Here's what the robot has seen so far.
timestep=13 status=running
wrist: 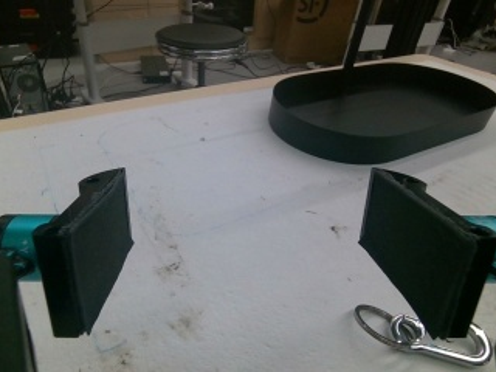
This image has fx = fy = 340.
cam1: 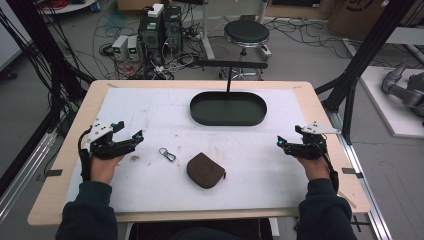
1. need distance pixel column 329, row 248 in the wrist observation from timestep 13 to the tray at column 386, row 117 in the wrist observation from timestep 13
Roughly 25.1 cm in a straight line.
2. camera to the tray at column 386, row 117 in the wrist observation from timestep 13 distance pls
Around 41.9 cm.
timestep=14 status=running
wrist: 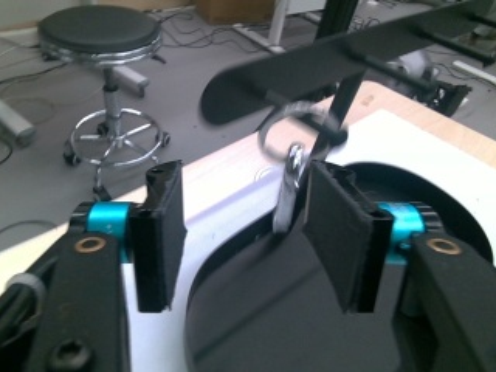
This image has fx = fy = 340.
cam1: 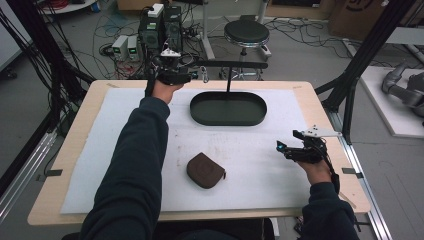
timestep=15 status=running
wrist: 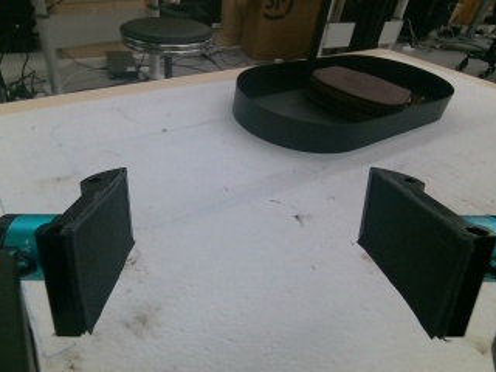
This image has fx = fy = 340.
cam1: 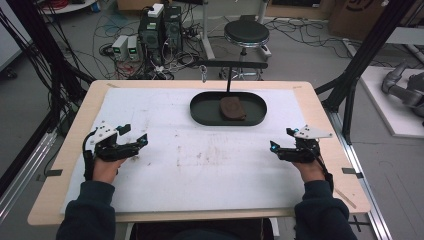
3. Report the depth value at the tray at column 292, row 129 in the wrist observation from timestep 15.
About 30.5 cm.
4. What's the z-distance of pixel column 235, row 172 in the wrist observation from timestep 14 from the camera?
Its depth is about 38.9 cm.
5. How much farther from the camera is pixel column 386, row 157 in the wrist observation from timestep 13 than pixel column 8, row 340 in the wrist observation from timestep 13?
About 28.1 cm further away.
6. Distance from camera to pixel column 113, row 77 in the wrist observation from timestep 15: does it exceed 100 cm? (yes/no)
yes
